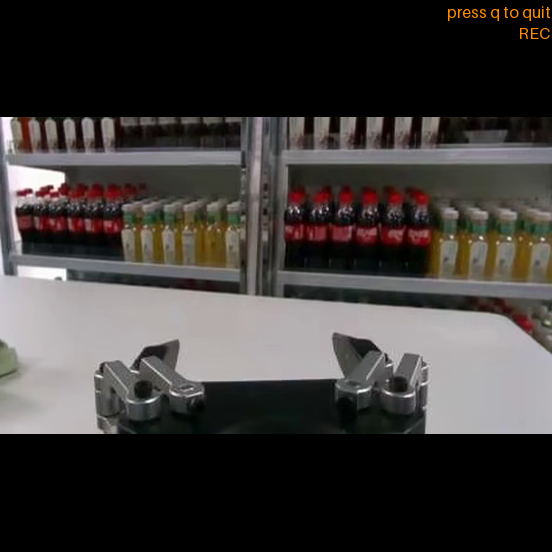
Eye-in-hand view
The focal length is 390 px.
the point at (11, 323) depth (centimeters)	57.9
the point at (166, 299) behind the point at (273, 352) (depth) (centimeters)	18.1
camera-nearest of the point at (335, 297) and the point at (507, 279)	point at (507, 279)
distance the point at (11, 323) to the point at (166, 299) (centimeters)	24.7
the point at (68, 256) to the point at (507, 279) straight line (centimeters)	137.7
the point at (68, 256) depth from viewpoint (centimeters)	131.0
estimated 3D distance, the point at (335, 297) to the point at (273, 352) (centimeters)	85.4
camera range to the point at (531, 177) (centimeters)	135.4
